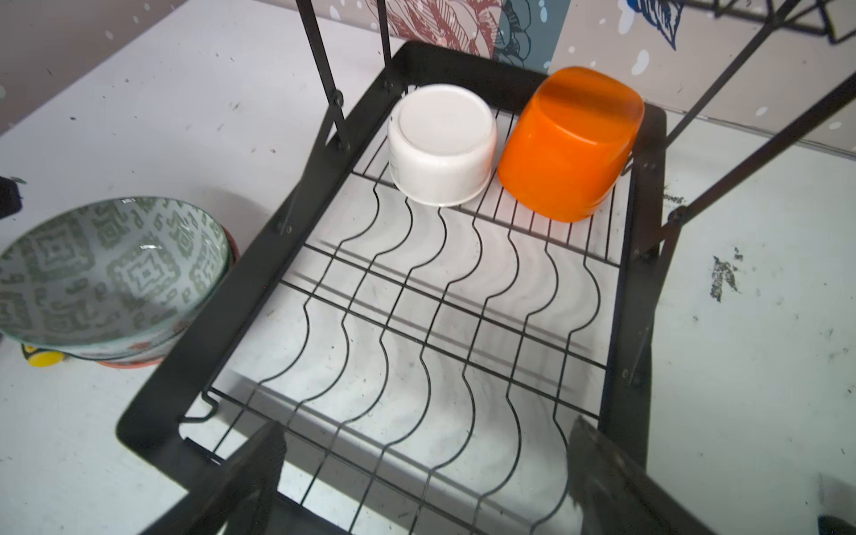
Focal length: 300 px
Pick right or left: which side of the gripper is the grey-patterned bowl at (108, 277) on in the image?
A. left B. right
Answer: A
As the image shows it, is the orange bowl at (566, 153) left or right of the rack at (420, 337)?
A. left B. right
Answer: B
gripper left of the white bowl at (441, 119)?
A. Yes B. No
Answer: A
